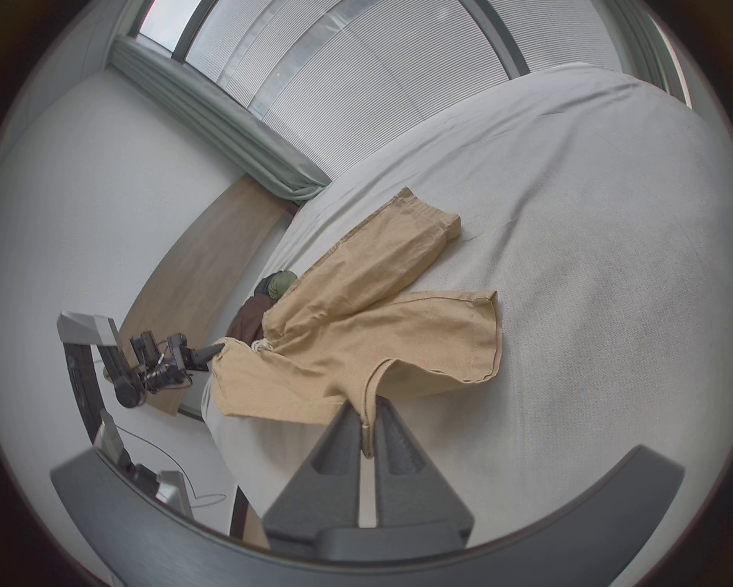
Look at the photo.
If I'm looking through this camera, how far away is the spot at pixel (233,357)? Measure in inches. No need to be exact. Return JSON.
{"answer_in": 12}
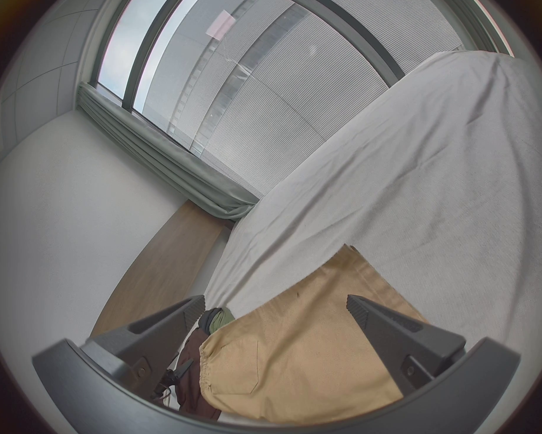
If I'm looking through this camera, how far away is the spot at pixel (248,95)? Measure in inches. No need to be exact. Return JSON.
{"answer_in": 34}
